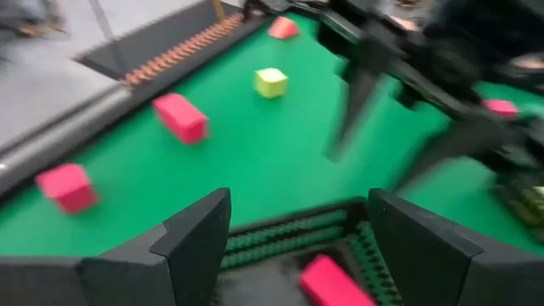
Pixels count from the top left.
the red block located at (337, 284) side relative to gripper (left/right): right
gripper advance to level with the red block located at (337, 284): 8.3 cm
wrist-cam vertical offset from the gripper axis to the tray located at (289, 234): down: 9.0 cm
vertical error from the tool axis to the red block located at (337, 284), wrist view: down: 12.5 cm
